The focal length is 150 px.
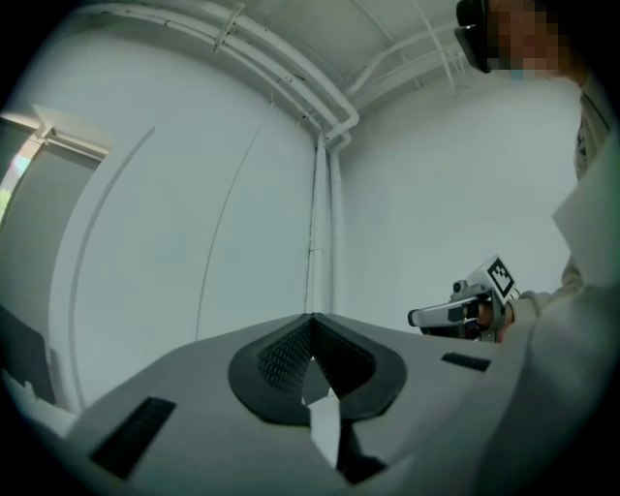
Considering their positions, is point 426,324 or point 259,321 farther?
point 259,321

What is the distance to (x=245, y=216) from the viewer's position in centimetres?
64.8

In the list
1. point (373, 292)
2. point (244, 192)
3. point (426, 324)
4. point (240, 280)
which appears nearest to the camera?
point (426, 324)

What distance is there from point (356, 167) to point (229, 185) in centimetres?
127.4

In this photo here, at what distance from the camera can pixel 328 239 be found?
101.9 centimetres

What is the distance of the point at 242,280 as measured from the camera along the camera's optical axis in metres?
0.580

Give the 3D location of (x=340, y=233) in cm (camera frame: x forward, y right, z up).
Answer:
(102.1, 21.3, 8.5)

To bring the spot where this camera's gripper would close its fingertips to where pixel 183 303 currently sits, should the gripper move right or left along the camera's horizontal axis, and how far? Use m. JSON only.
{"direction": "left", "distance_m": 0.453}

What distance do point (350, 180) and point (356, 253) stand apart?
0.768 meters

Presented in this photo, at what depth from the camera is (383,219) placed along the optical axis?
104.7cm

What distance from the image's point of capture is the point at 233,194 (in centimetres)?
62.3

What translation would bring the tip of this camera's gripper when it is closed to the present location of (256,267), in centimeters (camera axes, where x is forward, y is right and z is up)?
(52.8, -25.4, -4.7)

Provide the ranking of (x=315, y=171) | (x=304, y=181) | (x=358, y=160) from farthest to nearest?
(x=358, y=160), (x=315, y=171), (x=304, y=181)

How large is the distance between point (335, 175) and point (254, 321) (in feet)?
4.139

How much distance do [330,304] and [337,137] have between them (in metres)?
1.589

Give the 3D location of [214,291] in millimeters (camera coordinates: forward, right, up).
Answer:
(489, -367, -173)

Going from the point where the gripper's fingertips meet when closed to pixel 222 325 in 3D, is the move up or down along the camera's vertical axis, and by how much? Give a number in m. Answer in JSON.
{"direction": "down", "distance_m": 0.254}

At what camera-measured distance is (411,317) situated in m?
0.181

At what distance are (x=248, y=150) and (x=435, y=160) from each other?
4.493 ft

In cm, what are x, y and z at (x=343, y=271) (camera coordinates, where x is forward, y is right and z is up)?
(92.7, 21.4, -16.8)

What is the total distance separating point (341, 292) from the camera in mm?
873

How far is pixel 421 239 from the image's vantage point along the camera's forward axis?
825 mm

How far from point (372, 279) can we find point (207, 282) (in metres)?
0.957

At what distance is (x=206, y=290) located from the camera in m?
0.469

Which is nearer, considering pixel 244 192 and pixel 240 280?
pixel 240 280

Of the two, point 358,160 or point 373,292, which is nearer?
point 373,292

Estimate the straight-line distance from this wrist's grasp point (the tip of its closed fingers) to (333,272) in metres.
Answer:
0.836
